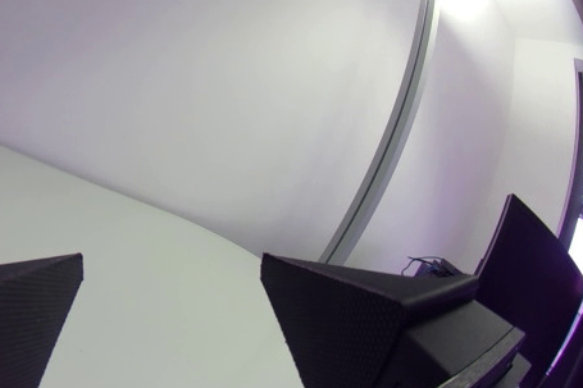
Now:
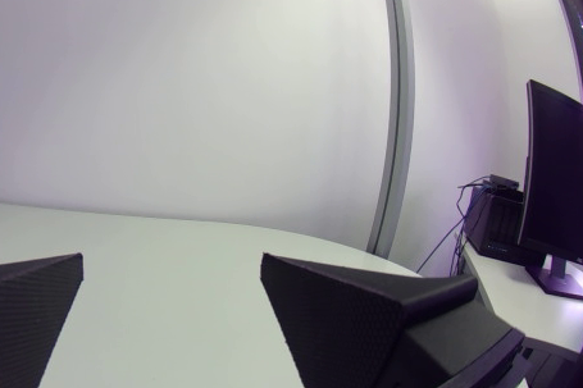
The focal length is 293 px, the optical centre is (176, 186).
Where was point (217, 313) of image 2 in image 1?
[156, 301]
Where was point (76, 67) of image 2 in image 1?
[90, 26]
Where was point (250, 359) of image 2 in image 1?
[175, 351]
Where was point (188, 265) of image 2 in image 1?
[141, 248]
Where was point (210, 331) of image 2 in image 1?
[146, 316]
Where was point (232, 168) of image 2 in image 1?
[207, 166]
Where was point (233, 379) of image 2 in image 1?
[156, 366]
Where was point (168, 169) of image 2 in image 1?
[147, 149]
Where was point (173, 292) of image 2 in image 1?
[121, 271]
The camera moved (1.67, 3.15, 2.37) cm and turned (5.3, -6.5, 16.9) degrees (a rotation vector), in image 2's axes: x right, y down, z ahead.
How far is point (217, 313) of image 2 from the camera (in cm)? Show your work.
Match in image 1: (156, 301)
Lens distortion: too large to triangulate
Depth by eye ≈ 37.8 cm
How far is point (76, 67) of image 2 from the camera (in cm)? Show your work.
Match in image 1: (90, 26)
Lens distortion: too large to triangulate
Depth by eye ≈ 71.3 cm
